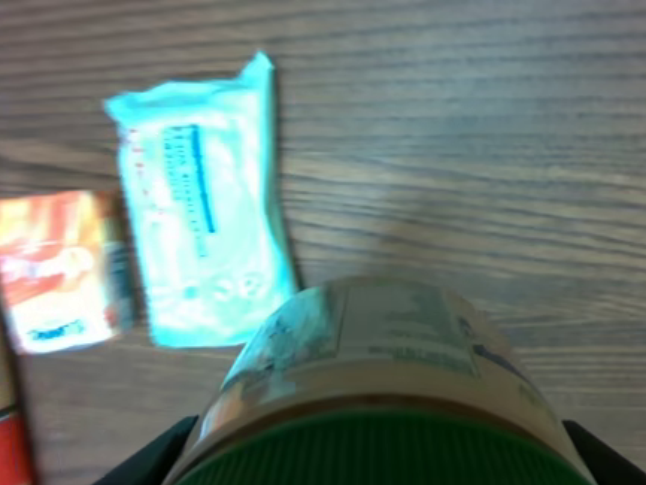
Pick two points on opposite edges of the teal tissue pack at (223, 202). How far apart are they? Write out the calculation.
Physical size ~ 6.9 cm
Opposite edges: (130, 221), (276, 192)
Size in pixels = sqrt((276 - 130)**2 + (221 - 192)**2) = 149 px
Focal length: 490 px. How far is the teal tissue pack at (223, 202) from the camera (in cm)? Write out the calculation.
Distance from the camera = focal length * physical size / size in pixels = 490 * 6.9 / 149 = 22.7 cm
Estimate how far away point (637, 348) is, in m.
0.242
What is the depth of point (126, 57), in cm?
23.6
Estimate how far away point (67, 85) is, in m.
0.239
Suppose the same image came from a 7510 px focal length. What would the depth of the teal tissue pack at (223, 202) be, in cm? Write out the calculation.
Distance from the camera = focal length * physical size / size in pixels = 7510 * 6.9 / 149 = 347.8 cm
